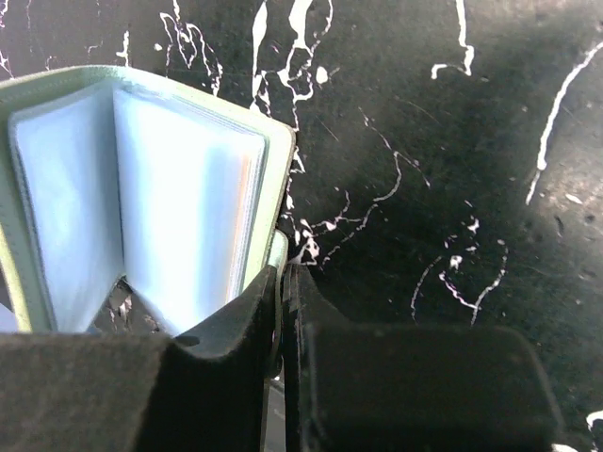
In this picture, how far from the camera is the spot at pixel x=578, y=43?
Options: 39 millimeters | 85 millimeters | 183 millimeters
85 millimeters

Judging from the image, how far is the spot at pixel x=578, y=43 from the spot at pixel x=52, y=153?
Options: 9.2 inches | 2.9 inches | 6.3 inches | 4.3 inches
6.3 inches

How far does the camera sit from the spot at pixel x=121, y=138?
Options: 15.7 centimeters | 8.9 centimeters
15.7 centimeters

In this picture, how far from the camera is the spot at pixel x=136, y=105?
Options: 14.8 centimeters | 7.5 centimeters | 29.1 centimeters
14.8 centimeters

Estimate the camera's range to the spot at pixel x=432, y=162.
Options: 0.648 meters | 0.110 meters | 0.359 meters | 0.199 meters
0.110 meters

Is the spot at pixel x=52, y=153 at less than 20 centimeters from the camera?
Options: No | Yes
Yes

